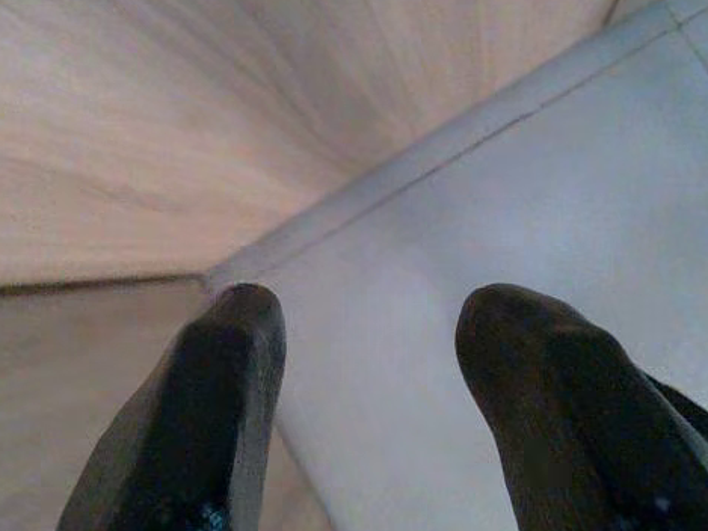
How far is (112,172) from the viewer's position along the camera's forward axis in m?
0.268

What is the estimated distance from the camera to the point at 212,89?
0.798 feet

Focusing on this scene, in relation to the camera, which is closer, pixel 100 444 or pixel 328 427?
pixel 100 444

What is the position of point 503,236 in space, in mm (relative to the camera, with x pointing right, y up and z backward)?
(147, 29, -609)

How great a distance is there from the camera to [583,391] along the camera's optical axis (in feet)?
0.217

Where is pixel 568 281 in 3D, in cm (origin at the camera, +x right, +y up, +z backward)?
(20.8, -1.5, -59.9)

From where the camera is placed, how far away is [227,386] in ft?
0.214

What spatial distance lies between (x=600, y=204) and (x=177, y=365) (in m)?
0.586

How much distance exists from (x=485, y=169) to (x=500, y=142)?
0.030 meters

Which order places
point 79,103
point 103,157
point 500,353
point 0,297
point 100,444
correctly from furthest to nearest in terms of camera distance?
point 0,297 > point 103,157 > point 79,103 > point 500,353 > point 100,444

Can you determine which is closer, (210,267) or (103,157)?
(103,157)

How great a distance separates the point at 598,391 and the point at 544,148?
0.570 m

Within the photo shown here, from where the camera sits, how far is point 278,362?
0.329 ft

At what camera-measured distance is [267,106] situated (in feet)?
0.962

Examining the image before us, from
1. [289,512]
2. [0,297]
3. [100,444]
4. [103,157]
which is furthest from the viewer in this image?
[289,512]

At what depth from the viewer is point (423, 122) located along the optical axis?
0.540 meters

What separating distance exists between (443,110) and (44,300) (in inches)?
13.85

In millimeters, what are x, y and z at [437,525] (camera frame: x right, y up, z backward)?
(84, -265, -622)

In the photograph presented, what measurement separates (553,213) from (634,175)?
8.1 centimetres

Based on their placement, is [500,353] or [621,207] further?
[621,207]

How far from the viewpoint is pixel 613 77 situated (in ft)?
1.919

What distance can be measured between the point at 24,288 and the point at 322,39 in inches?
9.73

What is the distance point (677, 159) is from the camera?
0.578m
